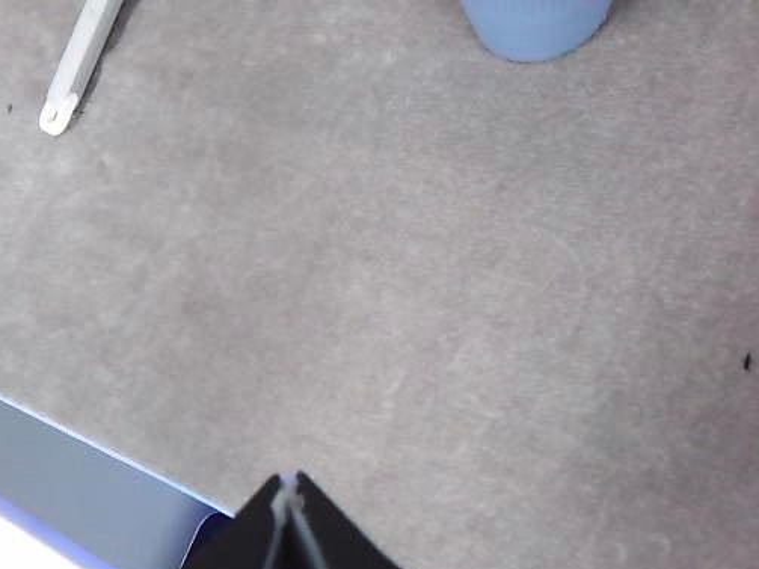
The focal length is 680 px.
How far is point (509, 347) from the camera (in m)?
0.27
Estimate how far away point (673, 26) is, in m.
0.27
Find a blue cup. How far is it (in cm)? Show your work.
Position in the image: (524, 30)
Opposite edges: (476, 30), (595, 30)
Size in pixels = 595 - 476 = 119 px
True size ≈ 4.7 cm
Depth = focal length * true size / size in pixels = 680 * 4.7 / 119 = 26.9 cm
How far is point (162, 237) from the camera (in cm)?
34.2
